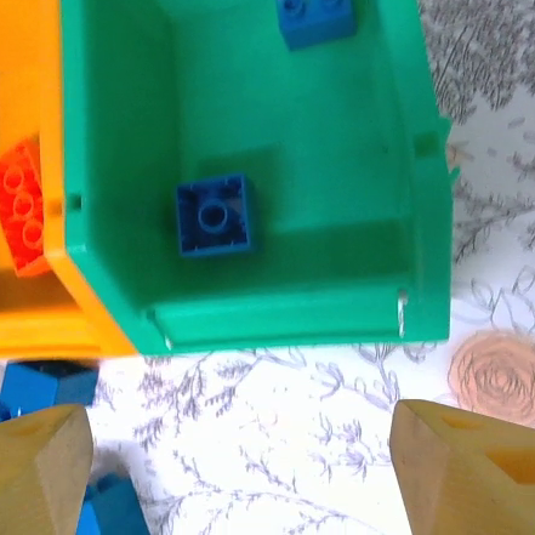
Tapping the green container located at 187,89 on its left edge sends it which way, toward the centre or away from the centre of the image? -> Toward the centre
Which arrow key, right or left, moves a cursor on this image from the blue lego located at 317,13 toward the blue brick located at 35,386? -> Left
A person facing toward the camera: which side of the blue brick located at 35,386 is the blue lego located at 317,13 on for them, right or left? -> Left
